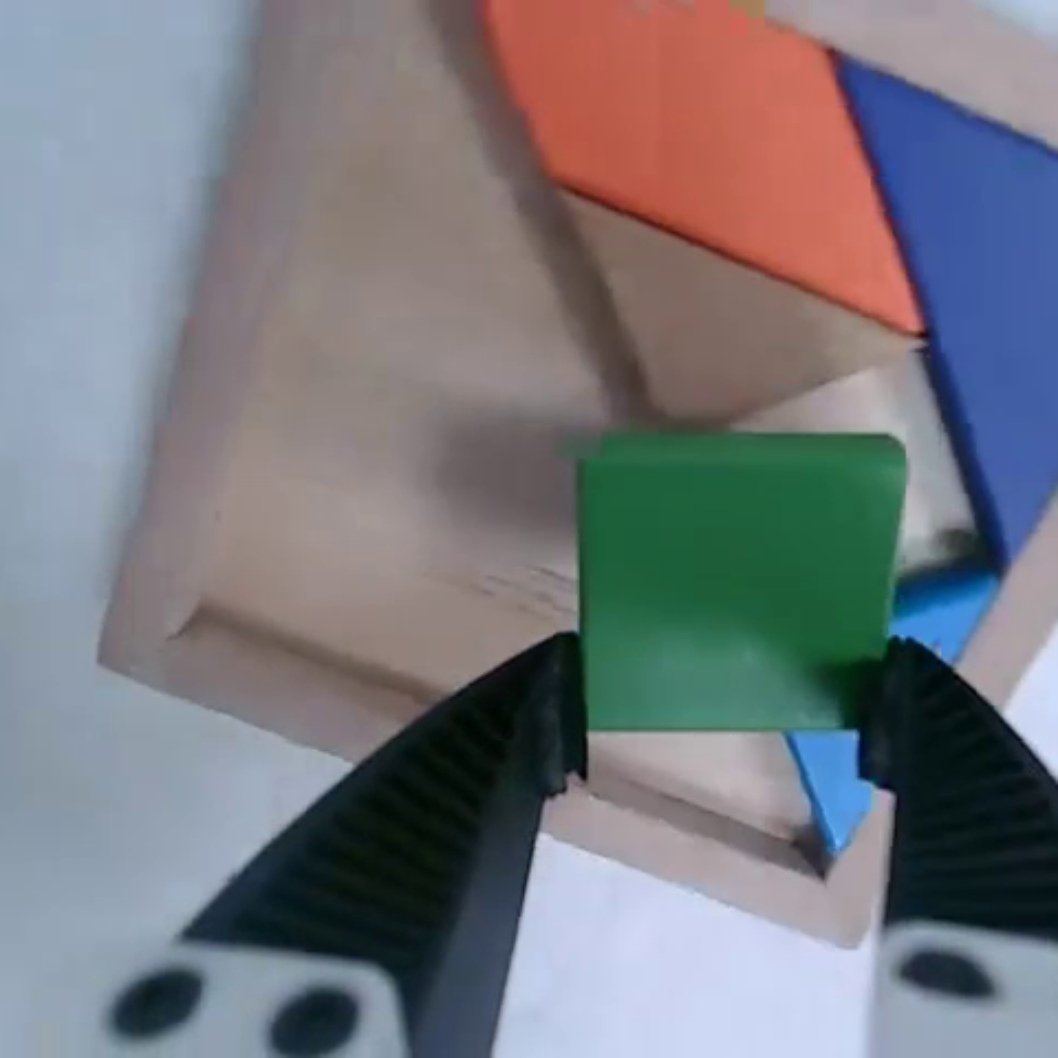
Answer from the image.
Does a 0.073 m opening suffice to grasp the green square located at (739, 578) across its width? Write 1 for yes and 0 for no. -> 1
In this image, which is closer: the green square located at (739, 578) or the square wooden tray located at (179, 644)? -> Measured from the camera, the closer of the green square located at (739, 578) and the square wooden tray located at (179, 644) is the green square.
